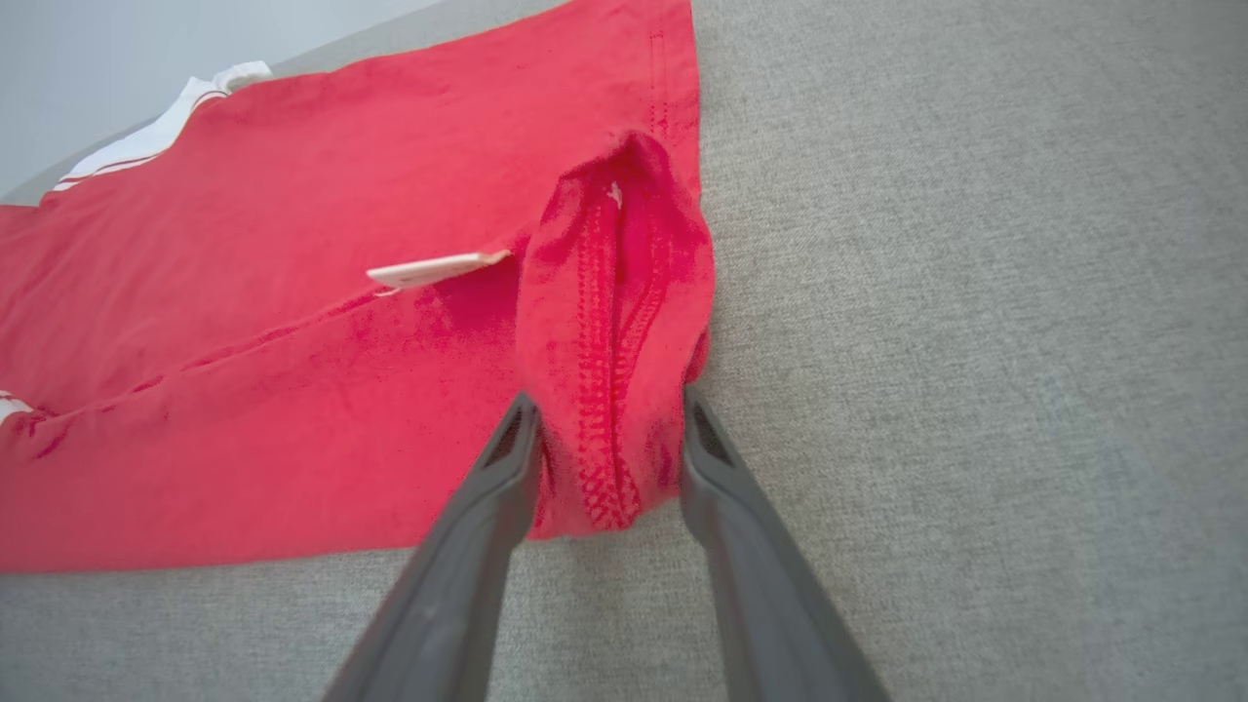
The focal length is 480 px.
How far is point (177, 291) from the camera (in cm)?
20.5
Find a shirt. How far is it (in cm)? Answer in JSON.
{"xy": [292, 245], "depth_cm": 19.8}
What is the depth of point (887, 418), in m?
0.12
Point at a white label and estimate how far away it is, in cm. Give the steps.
Position in the image: (435, 270)
Edge pixels: (375, 281), (502, 259)
Span in pixels = sqrt((502 - 375)^2 + (281 - 259)^2) = 129 px
Actual span: about 3.9 cm
Distance = focal length * actual span / span in pixels = 480 * 3.9 / 129 = 14.5 cm
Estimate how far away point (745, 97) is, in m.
0.18
